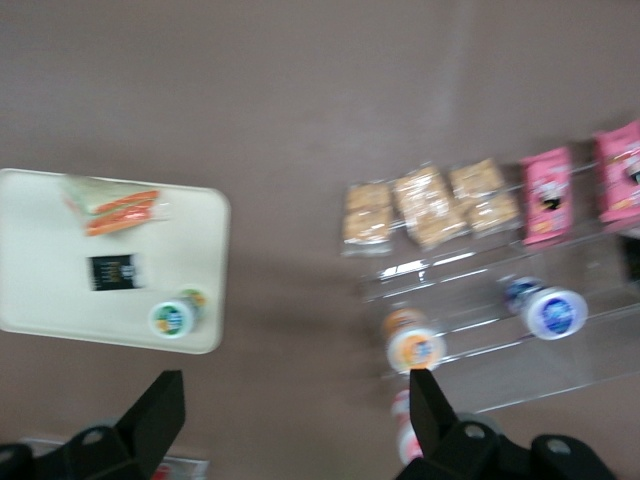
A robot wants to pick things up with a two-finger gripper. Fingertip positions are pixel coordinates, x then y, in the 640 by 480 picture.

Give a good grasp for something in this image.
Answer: [[339, 230], [394, 220]]

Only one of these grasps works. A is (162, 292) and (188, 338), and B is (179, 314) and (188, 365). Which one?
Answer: A

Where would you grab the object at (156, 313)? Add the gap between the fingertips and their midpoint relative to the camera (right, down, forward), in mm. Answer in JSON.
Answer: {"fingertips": [[163, 293], [194, 334]], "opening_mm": 77, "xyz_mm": [-216, 110, 573]}

